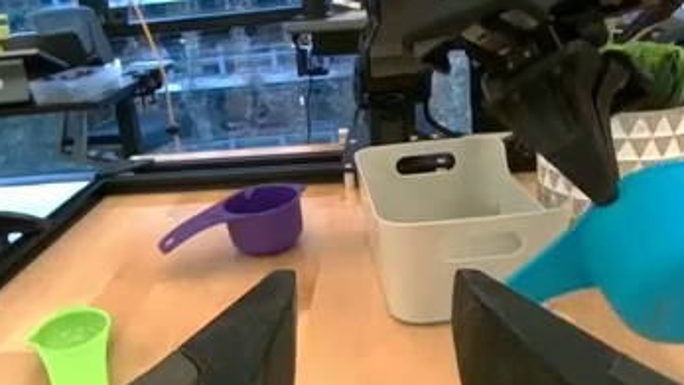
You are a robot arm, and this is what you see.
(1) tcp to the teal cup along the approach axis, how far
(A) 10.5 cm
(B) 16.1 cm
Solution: (B) 16.1 cm
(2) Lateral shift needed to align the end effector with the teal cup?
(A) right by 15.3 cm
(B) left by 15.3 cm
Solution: (A) right by 15.3 cm
